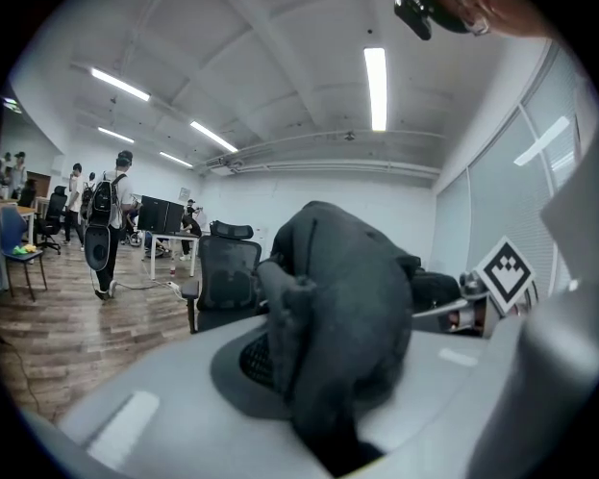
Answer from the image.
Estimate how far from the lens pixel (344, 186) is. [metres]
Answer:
3.17 m or so.
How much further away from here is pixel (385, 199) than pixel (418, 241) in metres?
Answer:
Estimated 0.36 m.
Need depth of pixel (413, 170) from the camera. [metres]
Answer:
It's about 2.14 m away.
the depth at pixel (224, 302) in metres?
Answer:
1.00 m or so.
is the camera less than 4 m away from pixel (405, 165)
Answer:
yes
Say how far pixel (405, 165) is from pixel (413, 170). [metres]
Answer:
I get 0.24 m.
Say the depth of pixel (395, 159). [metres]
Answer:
It's about 2.52 m away.
